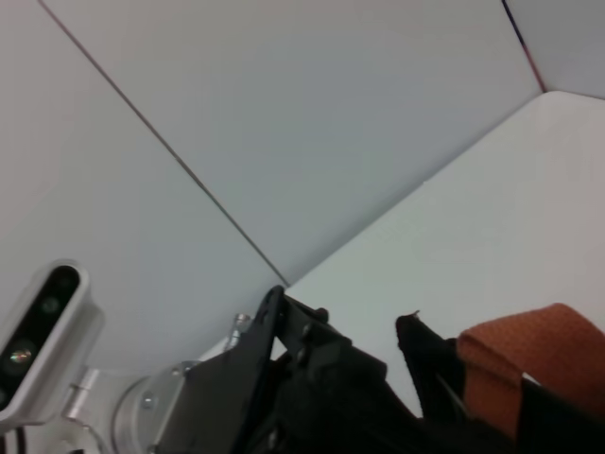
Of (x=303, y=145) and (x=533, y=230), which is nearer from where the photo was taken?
(x=533, y=230)

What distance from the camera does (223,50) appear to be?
1.941 feet

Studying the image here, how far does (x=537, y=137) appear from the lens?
650mm

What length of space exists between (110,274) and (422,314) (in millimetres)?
351

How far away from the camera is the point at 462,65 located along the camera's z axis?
2.229 ft

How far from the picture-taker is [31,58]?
0.543 metres

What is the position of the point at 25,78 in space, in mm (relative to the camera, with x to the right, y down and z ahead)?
(-268, -143, 548)

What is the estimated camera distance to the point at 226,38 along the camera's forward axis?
23.14 inches

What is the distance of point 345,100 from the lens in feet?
2.145

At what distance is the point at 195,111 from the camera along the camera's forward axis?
1.992 feet

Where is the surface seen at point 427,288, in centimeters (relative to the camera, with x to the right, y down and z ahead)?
(11.7, 6.0, 56.6)

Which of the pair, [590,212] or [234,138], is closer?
[590,212]

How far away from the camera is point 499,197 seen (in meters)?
0.609

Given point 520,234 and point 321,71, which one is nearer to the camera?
point 520,234

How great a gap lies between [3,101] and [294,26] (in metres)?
0.295

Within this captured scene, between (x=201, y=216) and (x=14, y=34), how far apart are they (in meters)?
0.254

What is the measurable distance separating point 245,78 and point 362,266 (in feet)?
0.806
